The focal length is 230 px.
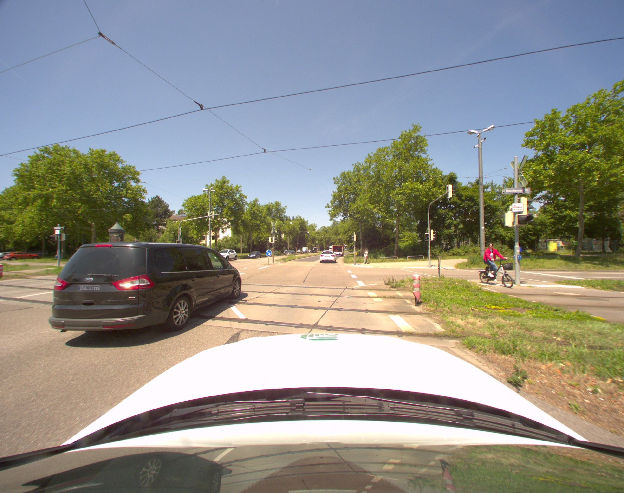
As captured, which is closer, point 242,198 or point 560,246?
point 560,246

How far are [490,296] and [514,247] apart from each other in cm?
2799

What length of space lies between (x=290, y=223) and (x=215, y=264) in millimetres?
62253

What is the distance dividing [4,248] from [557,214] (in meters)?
122

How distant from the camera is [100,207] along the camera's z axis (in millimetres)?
32933

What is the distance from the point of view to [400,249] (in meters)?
32.8

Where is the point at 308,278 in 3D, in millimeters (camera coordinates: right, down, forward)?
(-393, 1728, 12181)

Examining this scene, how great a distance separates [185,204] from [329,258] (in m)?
28.0

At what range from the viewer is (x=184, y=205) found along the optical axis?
38.6 metres

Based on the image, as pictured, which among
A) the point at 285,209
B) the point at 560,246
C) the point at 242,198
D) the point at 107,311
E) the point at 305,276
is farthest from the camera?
the point at 285,209

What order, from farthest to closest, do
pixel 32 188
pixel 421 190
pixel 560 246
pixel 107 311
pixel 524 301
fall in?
pixel 32 188
pixel 560 246
pixel 421 190
pixel 524 301
pixel 107 311

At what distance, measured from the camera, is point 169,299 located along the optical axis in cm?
433

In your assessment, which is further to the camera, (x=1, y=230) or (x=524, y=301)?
(x=1, y=230)

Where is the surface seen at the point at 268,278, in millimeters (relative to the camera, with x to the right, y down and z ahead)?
(-2462, 1704, 12093)

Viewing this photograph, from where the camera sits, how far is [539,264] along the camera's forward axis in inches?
713

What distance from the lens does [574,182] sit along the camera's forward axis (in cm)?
2268

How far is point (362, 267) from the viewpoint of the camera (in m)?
20.3

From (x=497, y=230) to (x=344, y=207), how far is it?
19.0 metres

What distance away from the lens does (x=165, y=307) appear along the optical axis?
4180mm

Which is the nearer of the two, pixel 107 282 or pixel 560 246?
pixel 107 282

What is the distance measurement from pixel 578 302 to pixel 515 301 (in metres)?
2.02

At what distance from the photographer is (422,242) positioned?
3653cm

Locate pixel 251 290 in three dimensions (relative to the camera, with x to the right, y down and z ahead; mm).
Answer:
(-2406, 1680, 8711)
